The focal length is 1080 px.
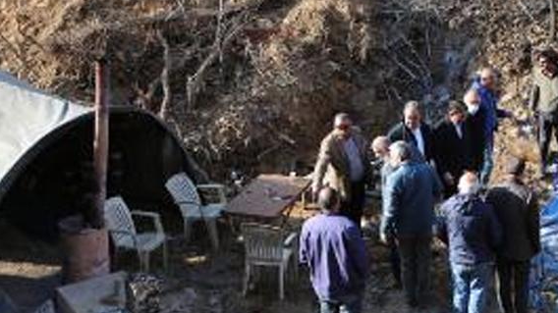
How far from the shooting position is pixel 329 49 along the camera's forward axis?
13.4 m

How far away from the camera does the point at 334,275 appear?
27.4ft

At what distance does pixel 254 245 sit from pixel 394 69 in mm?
4438

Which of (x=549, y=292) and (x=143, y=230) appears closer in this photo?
(x=549, y=292)

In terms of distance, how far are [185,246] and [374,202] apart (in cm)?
211

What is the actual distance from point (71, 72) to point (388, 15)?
4.15 meters

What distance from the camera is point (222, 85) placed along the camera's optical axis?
13241 millimetres

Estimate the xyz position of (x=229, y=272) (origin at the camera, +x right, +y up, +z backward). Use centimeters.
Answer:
(-49, -116, -1083)

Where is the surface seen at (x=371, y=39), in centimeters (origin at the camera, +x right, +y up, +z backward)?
(117, 148, -1359)

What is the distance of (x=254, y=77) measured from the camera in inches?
515

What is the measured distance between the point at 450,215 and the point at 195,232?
12.0ft

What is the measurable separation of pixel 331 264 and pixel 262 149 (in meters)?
4.60

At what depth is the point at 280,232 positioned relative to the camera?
395 inches

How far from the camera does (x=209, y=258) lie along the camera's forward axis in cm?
1111

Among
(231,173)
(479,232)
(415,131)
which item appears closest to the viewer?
(479,232)

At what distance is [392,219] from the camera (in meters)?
9.34

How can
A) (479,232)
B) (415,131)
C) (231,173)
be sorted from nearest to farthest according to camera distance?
(479,232)
(415,131)
(231,173)

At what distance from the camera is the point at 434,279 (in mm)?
10237

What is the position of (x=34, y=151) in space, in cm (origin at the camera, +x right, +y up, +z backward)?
(-215, 4, -971)

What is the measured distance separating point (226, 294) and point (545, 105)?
3.88 meters

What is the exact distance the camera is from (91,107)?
10442mm

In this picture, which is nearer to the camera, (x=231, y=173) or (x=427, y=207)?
(x=427, y=207)

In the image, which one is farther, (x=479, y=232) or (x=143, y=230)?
(x=143, y=230)
